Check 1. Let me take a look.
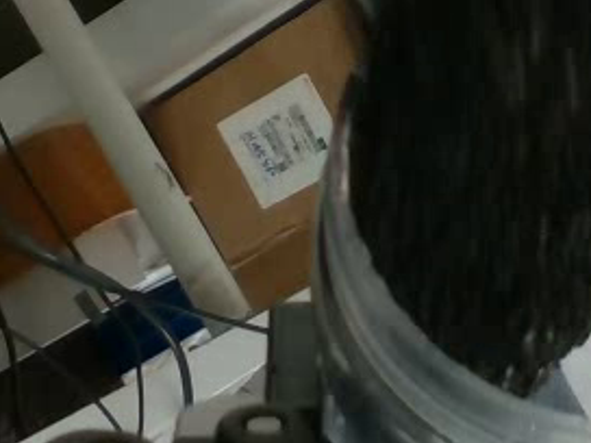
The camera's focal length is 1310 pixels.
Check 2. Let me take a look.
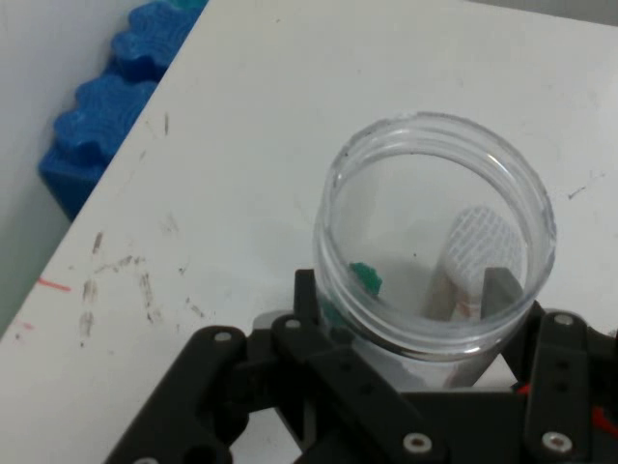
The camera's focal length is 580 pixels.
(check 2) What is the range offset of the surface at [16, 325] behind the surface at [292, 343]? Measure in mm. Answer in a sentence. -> Relative to the camera, the surface at [16, 325] is deeper than the surface at [292, 343] by 359 mm.
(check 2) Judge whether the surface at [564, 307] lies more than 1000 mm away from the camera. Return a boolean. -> False
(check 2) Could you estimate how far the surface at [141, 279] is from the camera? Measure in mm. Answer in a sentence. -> The estimated depth of the surface at [141, 279] from the camera is 517 mm.
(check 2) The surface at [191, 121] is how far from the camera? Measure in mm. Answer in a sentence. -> The z-distance from the camera to the surface at [191, 121] is 619 mm.
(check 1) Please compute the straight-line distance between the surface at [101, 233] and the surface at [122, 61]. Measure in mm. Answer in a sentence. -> Going straight from the surface at [101, 233] to the surface at [122, 61] covers 154 mm.
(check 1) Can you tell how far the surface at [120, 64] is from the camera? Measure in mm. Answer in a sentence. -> The surface at [120, 64] sits 1118 mm from the camera.
